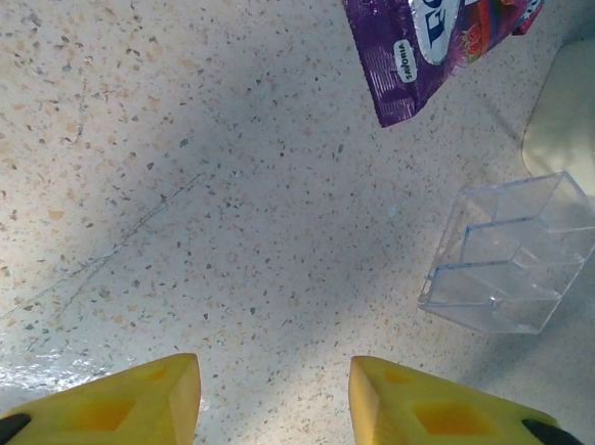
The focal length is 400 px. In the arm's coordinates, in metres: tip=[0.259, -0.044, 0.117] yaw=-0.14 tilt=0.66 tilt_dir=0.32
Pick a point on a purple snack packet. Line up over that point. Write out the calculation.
Purple snack packet: at (417, 33)
Spot straight below the gripper: (140, 266)
Offset right in the image ≈ 0.150 m
Offset up in the image ≈ 0.114 m
Image right, in the arm's axes = (cos(yaw), sin(yaw)) = (cos(-0.14), sin(-0.14)) = (0.990, -0.140)
Image up, in the arm's axes = (-sin(yaw), cos(yaw)) = (0.140, 0.990)
Move = offset right × image right + offset up × image up = 0.150 × (0.990, -0.140) + 0.114 × (0.140, 0.990) = (0.164, 0.092) m
New position = tip + move = (0.259, -0.044) + (0.164, 0.092) = (0.423, 0.048) m
Distance to move = √(0.164² + 0.092²) = 0.188 m
Lined up before moving (within 0.02 m)? 0.188 ≥ 0.02, so no
